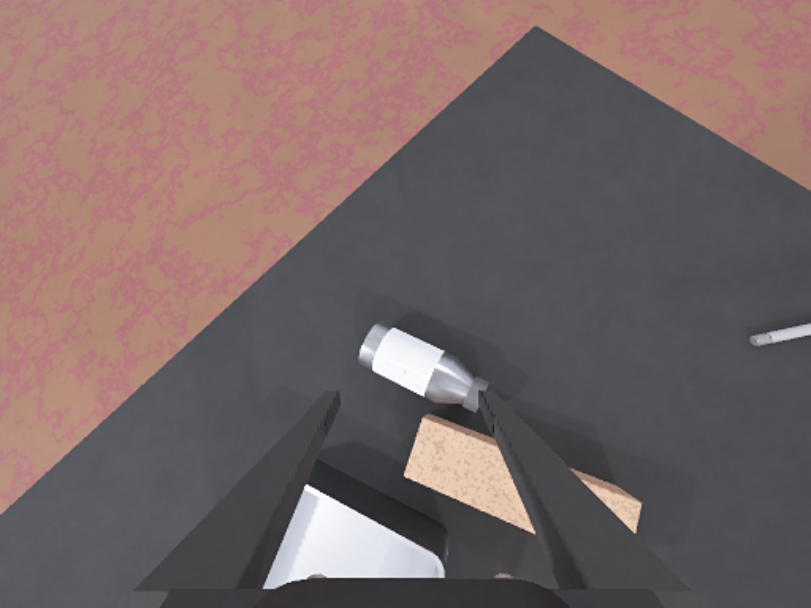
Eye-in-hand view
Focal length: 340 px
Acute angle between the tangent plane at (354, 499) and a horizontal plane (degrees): 89
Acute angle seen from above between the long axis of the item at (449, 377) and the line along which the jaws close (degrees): 26
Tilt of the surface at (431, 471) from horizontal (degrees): 0
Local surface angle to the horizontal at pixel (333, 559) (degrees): 0
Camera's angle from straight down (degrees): 17
